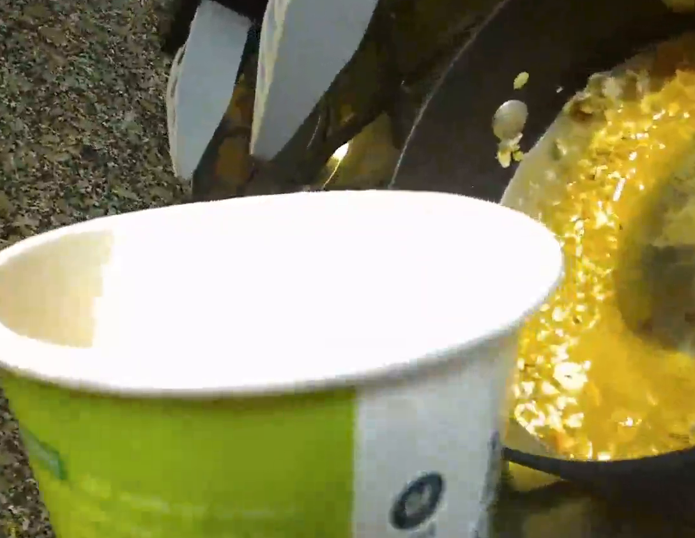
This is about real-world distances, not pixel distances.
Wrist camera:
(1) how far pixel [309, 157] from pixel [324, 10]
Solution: 275mm.
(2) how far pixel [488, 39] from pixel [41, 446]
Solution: 182mm.
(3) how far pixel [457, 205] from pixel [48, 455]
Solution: 77mm.
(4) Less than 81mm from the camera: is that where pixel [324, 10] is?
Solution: No.
